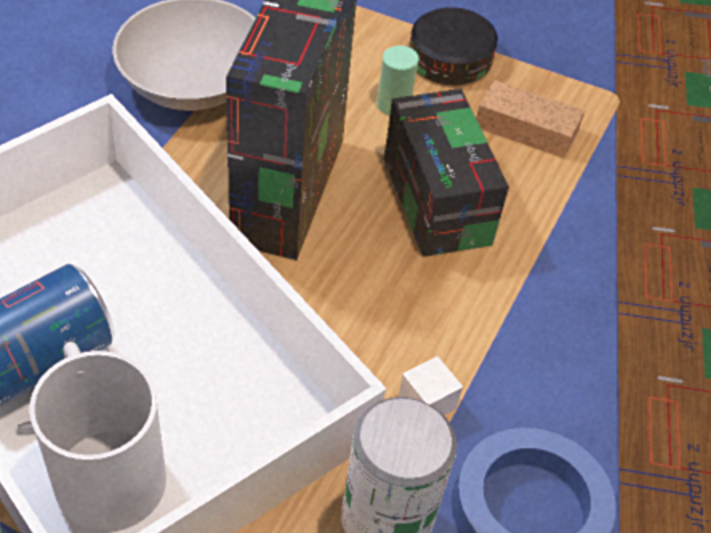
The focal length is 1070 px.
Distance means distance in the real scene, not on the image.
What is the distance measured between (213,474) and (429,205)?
0.942 ft

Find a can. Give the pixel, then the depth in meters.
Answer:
(396,477), 0.673 meters

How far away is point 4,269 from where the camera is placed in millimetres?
899

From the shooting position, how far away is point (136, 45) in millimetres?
1062

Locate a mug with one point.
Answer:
[98, 423]

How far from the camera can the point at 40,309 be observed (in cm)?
78.7

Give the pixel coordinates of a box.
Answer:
[529, 119]

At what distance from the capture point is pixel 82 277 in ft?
2.65

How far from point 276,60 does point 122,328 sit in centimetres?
25.3

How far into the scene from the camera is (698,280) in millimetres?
1841

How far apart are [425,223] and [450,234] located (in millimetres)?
25

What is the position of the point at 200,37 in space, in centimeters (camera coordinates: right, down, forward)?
(-15.7, -23.3, 109.2)

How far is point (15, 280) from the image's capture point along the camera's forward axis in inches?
35.14

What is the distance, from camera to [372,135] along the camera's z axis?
1039mm

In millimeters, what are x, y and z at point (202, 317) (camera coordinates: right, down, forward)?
(-127, 42, 884)

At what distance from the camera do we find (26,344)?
2.548ft
